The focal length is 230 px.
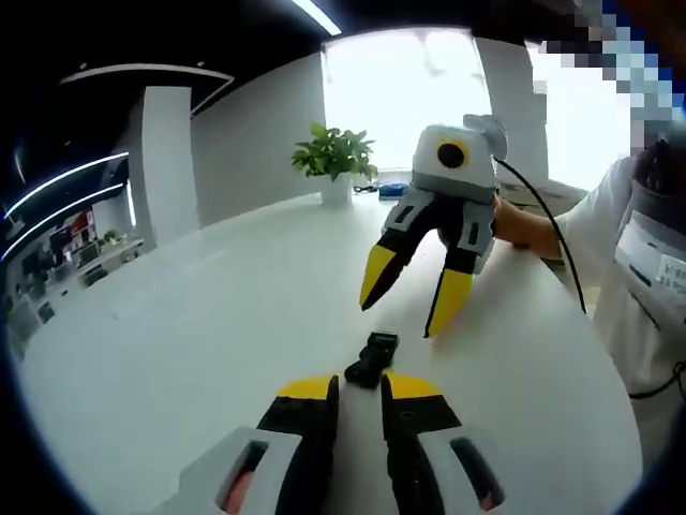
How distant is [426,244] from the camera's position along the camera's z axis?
35.7cm

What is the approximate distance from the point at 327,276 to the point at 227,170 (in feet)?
10.543

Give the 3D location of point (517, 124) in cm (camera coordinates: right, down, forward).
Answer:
(170.1, -150.3, 153.0)

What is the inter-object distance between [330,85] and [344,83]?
0.168 meters

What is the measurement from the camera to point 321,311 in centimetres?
21.1

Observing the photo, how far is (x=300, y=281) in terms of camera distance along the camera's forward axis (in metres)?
0.275

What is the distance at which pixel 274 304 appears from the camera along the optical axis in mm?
230

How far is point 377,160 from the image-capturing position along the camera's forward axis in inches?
88.47

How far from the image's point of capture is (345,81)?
1.906 m

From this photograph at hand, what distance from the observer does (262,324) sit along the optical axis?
0.647 ft

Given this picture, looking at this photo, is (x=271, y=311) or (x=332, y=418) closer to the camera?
(x=332, y=418)

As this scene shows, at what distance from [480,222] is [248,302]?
9.80 inches

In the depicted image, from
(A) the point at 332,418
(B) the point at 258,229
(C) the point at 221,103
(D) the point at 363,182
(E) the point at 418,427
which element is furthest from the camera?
(C) the point at 221,103

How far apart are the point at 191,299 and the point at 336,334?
216 millimetres

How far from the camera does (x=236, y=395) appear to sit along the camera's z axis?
122 millimetres

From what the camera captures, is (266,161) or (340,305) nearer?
(340,305)

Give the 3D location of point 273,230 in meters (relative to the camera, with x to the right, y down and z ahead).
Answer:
(-0.209, -0.106, 0.572)

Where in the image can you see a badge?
(656, 258)
